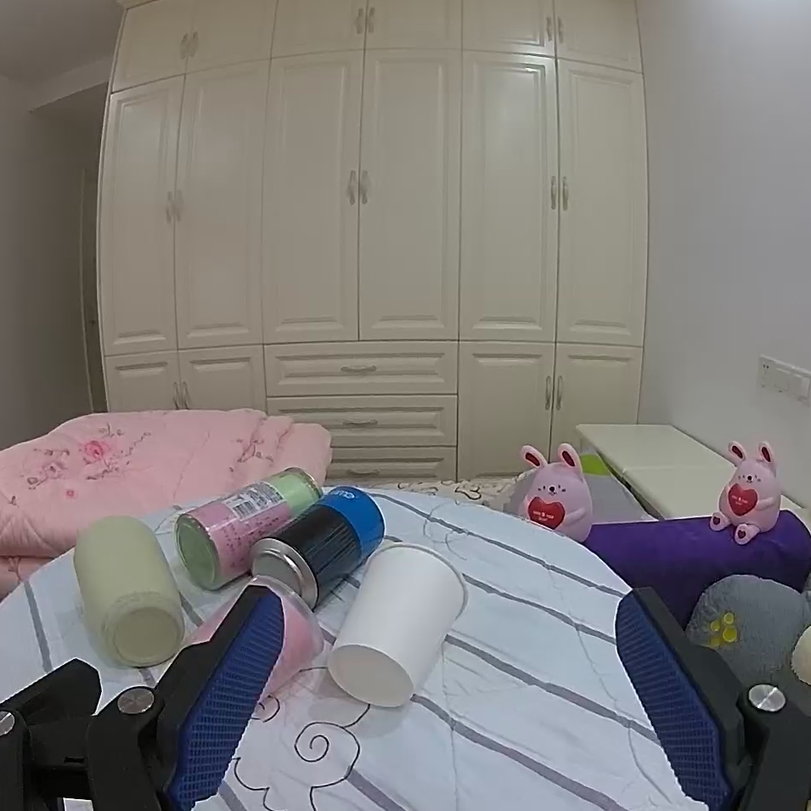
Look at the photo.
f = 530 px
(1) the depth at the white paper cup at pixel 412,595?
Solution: Approximately 300 millimetres.
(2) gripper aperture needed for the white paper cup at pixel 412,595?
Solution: Best guess: 57 millimetres.
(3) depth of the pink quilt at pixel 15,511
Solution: The depth is 782 millimetres.
